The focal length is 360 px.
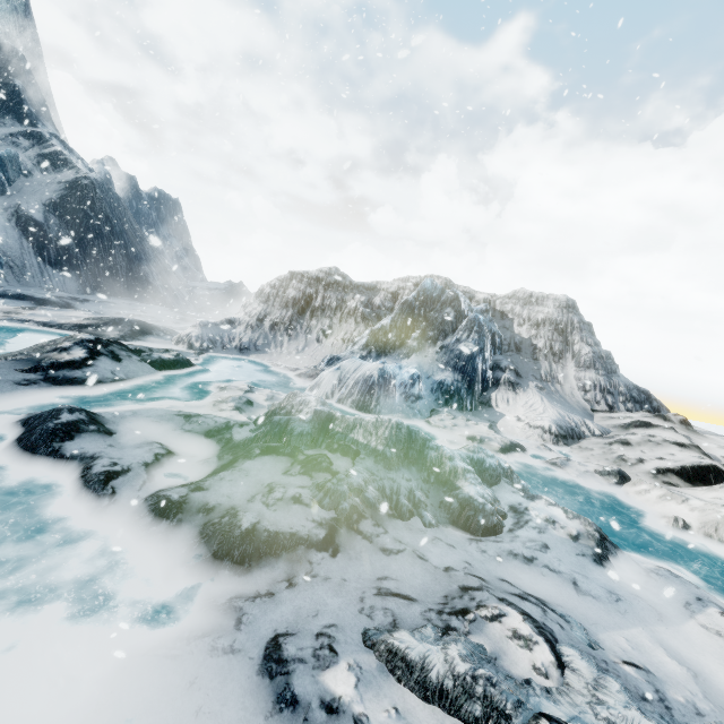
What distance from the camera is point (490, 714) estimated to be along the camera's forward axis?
2.67 meters

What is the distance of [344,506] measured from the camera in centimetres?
478

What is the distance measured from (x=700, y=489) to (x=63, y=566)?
11706 millimetres

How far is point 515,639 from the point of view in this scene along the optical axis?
11.0 feet

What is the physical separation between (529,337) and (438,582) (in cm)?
1538

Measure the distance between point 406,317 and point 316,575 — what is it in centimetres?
1395

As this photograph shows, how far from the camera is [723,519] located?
6.78 meters

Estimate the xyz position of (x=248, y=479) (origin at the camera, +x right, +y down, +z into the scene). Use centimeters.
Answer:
(-168, 173, 534)

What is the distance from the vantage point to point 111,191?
34250 mm

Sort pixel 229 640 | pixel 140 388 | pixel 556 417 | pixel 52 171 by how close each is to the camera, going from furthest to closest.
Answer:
pixel 52 171, pixel 556 417, pixel 140 388, pixel 229 640

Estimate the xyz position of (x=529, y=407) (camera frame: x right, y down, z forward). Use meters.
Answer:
(6.20, 1.69, 13.35)

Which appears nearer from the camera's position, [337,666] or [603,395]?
[337,666]

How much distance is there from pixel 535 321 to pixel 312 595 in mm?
17136

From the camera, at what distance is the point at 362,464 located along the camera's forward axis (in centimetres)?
592

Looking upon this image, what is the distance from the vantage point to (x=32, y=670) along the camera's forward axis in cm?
285

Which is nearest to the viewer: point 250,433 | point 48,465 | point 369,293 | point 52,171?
point 48,465

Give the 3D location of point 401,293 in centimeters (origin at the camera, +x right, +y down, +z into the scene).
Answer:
(232, -406, 2150)

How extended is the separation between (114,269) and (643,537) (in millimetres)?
37942

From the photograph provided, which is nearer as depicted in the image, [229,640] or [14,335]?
[229,640]

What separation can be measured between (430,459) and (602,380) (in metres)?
12.9

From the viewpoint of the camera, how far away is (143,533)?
4.32 m

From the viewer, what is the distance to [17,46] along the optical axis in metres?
41.1
